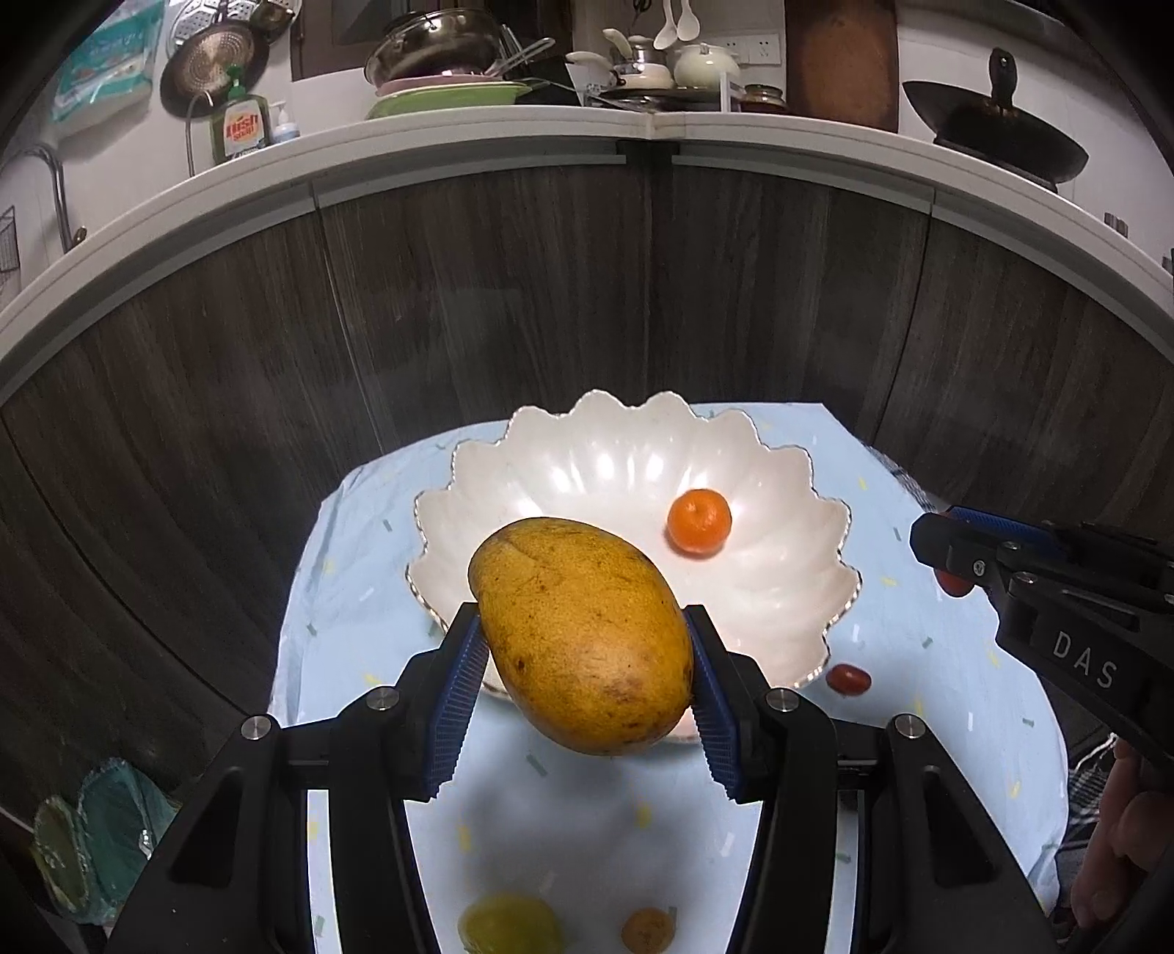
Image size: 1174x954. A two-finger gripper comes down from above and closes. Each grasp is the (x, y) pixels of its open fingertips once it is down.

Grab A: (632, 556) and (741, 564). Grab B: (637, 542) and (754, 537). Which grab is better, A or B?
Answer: B

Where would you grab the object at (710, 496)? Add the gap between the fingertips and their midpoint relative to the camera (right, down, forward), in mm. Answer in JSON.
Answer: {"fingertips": [[635, 533], [754, 534]], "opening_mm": 90, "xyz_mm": [83, 25, 323]}

